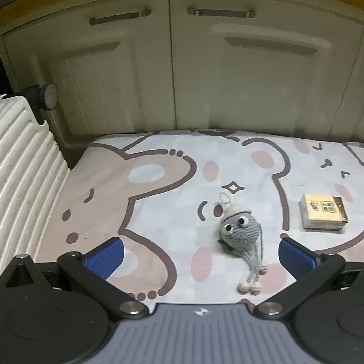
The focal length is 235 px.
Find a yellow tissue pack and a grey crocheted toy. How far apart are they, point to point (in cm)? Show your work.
Yellow tissue pack: at (324, 211), depth: about 33.0 cm
Grey crocheted toy: at (241, 231), depth: about 29.2 cm
Difference across the image: about 14.2 cm
Depth difference = 33.0 - 29.2 = 3.8 cm
Total distance = sqrt(difference across the image^2 + depth difference^2) = sqrt(14.2^2 + 3.8^2) = 14.7 cm
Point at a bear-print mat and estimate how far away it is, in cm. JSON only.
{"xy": [154, 207], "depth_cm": 37.1}
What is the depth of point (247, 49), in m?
0.353
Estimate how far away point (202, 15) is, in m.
0.307
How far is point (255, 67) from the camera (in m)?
0.381
